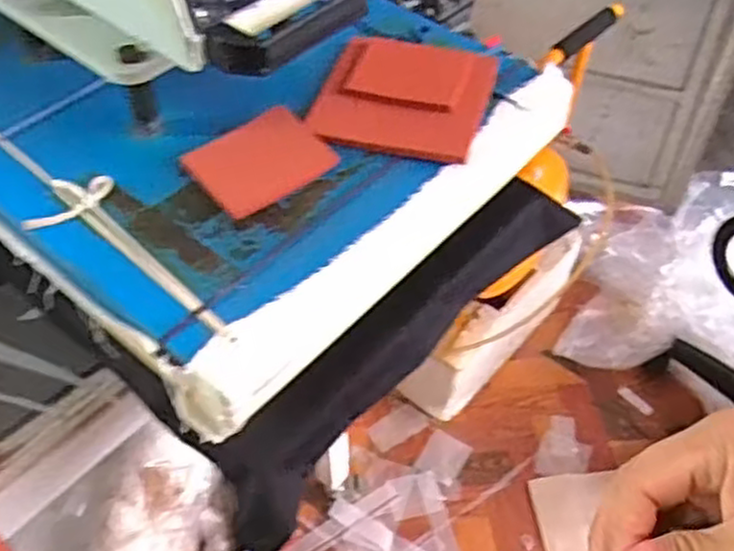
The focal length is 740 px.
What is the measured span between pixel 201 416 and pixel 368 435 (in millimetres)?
1059

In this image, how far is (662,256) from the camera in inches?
64.44

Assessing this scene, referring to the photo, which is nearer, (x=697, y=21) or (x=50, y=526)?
(x=50, y=526)

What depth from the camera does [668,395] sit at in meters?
1.543

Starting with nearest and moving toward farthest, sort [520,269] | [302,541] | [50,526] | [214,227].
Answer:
[214,227]
[50,526]
[302,541]
[520,269]

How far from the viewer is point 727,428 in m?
0.278

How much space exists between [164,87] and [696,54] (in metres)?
1.282

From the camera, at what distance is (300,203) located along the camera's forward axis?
0.548 m

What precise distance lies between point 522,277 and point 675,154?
53.5cm

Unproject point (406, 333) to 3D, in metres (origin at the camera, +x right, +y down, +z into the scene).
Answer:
(0.034, 0.050, 0.638)

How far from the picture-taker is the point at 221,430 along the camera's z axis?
48.0 cm

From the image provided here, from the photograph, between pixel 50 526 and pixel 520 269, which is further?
pixel 520 269

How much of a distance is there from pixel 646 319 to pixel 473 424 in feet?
1.398

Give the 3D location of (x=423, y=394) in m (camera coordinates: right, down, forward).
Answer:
(0.118, 0.246, 1.545)

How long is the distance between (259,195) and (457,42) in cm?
25.9

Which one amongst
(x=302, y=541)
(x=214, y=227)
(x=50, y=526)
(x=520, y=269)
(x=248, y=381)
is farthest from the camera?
(x=520, y=269)

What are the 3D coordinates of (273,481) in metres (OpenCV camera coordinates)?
(-0.069, 0.153, 0.556)

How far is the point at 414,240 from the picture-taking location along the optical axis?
554 millimetres

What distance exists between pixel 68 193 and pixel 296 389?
219mm

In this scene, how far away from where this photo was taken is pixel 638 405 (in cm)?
155.1

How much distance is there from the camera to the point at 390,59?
638mm

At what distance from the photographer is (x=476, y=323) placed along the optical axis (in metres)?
1.410
